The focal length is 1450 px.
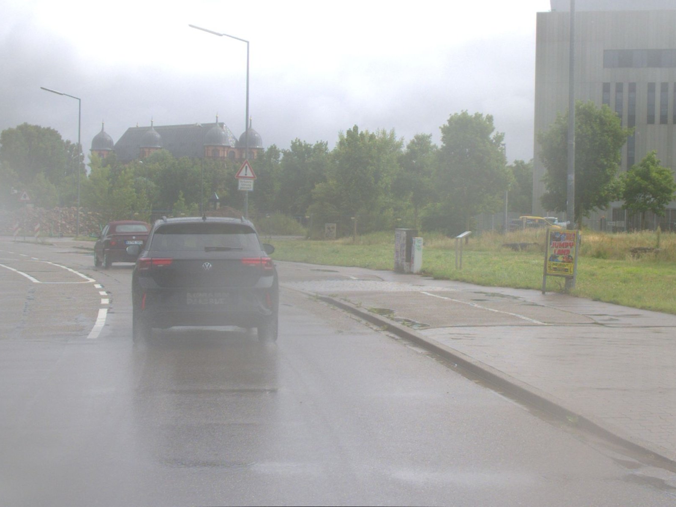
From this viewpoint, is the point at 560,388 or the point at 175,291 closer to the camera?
the point at 560,388

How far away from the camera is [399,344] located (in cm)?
1762

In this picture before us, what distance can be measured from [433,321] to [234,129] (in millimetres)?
36773

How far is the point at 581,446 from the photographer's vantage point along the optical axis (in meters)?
9.80

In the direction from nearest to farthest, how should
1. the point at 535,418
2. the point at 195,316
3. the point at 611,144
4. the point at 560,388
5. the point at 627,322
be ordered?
the point at 535,418 → the point at 560,388 → the point at 195,316 → the point at 627,322 → the point at 611,144

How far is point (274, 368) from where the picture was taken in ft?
54.7

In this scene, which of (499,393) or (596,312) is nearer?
(499,393)

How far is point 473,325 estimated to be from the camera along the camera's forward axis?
19.4 m

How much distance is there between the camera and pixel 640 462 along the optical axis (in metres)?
9.45

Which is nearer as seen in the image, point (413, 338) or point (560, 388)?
point (560, 388)

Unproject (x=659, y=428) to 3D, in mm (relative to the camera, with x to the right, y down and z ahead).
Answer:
(2327, 1257, 10539)

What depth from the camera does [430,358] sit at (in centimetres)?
1600

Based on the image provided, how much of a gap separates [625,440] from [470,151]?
63.7 m

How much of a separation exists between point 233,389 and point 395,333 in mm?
3616

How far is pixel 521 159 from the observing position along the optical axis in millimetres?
73284

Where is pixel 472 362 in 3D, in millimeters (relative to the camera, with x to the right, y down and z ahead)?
(1395, 1127, 15063)

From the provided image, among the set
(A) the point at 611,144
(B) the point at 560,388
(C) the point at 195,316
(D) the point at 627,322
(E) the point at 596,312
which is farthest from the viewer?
(A) the point at 611,144

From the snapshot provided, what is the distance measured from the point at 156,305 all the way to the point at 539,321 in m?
6.04

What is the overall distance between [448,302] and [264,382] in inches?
324

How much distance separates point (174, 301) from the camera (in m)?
16.5

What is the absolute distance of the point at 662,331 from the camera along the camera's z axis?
59.8 feet

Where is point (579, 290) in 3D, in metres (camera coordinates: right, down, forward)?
(4.59, 0.70, 27.65)

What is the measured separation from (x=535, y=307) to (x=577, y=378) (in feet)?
33.3
